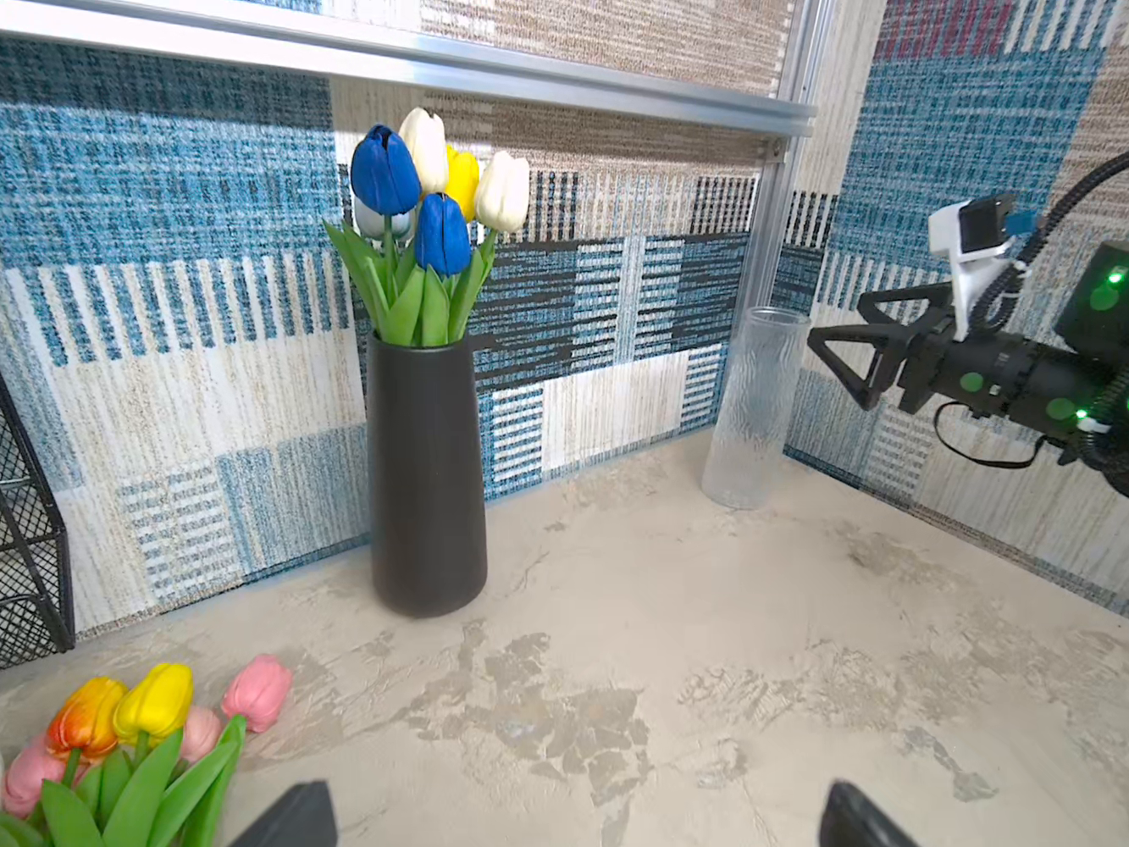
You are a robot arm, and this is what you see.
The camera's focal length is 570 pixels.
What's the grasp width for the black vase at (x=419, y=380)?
The black vase at (x=419, y=380) measures 8.3cm across.

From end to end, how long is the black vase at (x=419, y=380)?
A ruler laid along the black vase at (x=419, y=380) would read about 20.8cm.

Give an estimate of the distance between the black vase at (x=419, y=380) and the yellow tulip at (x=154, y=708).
The segment joining the black vase at (x=419, y=380) and the yellow tulip at (x=154, y=708) has a length of 23.7cm.

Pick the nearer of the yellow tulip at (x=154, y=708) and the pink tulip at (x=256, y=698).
Of the pink tulip at (x=256, y=698) and the yellow tulip at (x=154, y=708), the one nearer the lens is the yellow tulip.

